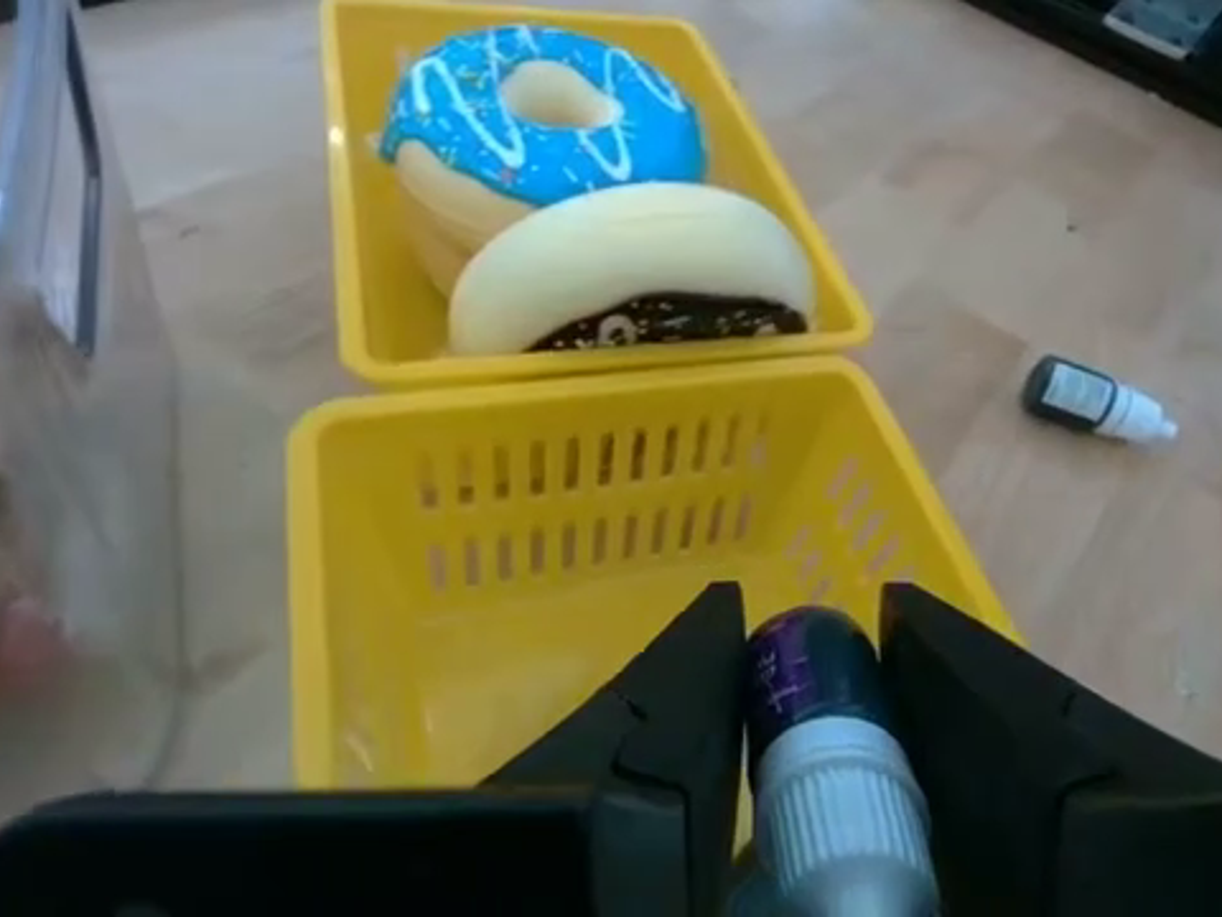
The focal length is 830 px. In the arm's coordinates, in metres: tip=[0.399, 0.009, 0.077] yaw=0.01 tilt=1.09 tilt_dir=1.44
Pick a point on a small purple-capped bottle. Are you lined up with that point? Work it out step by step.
Small purple-capped bottle: pixel (815, 722)
Spot straight below the gripper: (679, 815)
Offset right in the image ≈ -0.006 m (measured in the arm's xy plane; from this camera angle, the point appears right of the landing spot)
Offset up in the image ≈ -0.023 m (measured in the arm's xy plane; from this camera angle, the point appears above the landing spot)
Image right, in the arm's axes = (cos(yaw), sin(yaw)) = (cos(0.01), sin(0.01)) = (1.000, 0.010)
Image up, in the arm's axes = (-sin(yaw), cos(yaw)) = (-0.010, 1.000)
Move = offset right × image right + offset up × image up = -0.006 × (1.000, 0.010) + (-0.023) × (-0.010, 1.000) = (-0.006, -0.023) m
Goal = tip + move = (0.399, 0.009) + (-0.006, -0.023) = (0.393, -0.014) m
Length of the move = √((-0.006)² + (-0.023)²) = 0.024 m
Lined up (within 0.02 m)? 0.024 ≥ 0.02, so no
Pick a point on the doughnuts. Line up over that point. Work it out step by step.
Doughnuts: pixel (525, 115)
Spot straight below the gripper: (679, 815)
Offset right in the image ≈ -0.060 m
Offset up in the image ≈ 0.148 m
Image right, in the arm's axes = (cos(yaw), sin(yaw)) = (cos(0.01), sin(0.01)) = (1.000, 0.010)
Image up, in the arm's axes = (-sin(yaw), cos(yaw)) = (-0.010, 1.000)
Move = offset right × image right + offset up × image up = -0.060 × (1.000, 0.010) + 0.148 × (-0.010, 1.000) = (-0.061, 0.147) m
Goal = tip + move = (0.399, 0.009) + (-0.061, 0.147) = (0.338, 0.156) m
Length of the move = √((-0.061)² + 0.147²) = 0.159 m
Lined up to begin with (within 0.02 m)? 0.159 ≥ 0.02, so no
